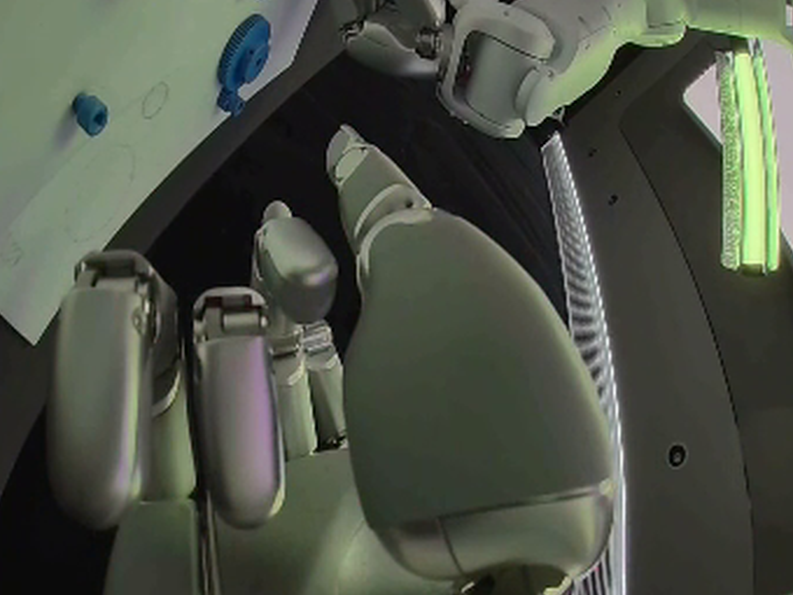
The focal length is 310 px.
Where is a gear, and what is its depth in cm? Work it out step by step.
Location: (246, 59)
Edges: (229, 87), (262, 20)
Apparent size = sqrt((262 - 229)^2 + (87 - 20)^2) = 75 px
Physical size ≈ 5.4 cm
Depth = focal length * physical size / apparent size = 310 * 5.4 / 75 = 22.3 cm
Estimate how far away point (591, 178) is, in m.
1.987
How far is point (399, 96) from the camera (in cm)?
133.0
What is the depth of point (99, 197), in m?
0.164
